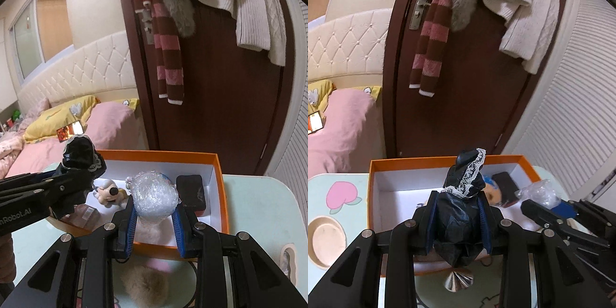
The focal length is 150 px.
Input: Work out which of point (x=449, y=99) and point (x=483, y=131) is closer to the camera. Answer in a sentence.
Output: Point (x=449, y=99) is nearer the lens.
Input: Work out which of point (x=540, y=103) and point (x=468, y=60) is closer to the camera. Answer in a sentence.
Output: Point (x=468, y=60) is nearer the lens.
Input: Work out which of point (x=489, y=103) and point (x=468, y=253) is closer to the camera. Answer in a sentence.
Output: Point (x=468, y=253) is nearer the lens.
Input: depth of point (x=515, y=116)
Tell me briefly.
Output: 842 millimetres or so.
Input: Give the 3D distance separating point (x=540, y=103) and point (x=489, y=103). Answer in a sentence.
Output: My estimate is 308 millimetres.
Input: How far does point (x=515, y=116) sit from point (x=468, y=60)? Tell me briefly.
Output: approx 449 millimetres
